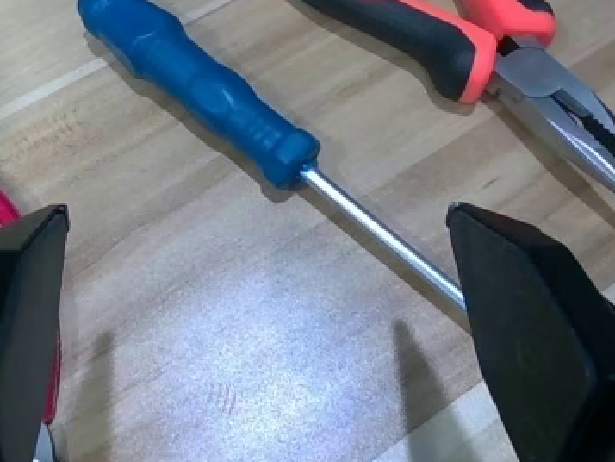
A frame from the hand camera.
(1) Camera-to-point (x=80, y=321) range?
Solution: 0.178 m.
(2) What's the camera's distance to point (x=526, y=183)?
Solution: 0.206 m.
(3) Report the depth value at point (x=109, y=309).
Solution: 0.180 m.
